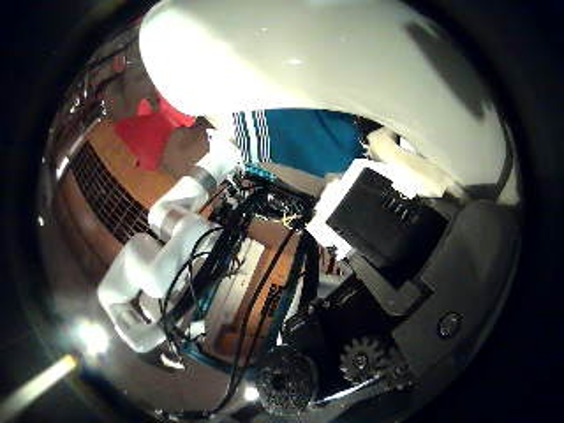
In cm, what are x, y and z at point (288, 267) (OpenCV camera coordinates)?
(21.7, 151.3, 327.1)

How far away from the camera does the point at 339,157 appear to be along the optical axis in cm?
22.4

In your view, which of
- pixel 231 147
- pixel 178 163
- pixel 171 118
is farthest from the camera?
pixel 178 163

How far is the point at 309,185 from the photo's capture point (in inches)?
12.75

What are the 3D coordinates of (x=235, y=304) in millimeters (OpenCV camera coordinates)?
(-1198, 2602, 3046)

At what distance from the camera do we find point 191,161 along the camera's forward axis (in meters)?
1.818

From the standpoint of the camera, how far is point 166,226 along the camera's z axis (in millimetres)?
224

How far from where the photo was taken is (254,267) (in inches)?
138.26

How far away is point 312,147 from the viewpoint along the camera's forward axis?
0.228m

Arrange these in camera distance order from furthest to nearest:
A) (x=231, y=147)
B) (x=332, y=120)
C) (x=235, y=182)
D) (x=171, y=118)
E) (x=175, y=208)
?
(x=171, y=118)
(x=235, y=182)
(x=231, y=147)
(x=175, y=208)
(x=332, y=120)

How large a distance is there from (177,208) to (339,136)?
35.2 cm

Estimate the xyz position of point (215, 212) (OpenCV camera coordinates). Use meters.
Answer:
(-0.281, 0.020, 0.561)

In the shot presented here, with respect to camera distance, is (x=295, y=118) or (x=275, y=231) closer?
(x=295, y=118)

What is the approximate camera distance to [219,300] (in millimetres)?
2916

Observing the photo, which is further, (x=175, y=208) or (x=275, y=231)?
(x=275, y=231)

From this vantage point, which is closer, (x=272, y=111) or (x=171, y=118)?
(x=272, y=111)

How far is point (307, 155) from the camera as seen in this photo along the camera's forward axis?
0.810 ft

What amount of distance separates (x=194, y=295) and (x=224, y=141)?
403mm

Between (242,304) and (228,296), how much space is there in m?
0.440

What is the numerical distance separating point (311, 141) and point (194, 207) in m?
0.315

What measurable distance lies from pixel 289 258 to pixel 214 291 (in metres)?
3.087

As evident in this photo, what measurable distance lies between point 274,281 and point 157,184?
11.219 ft

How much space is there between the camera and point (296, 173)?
1.008 feet
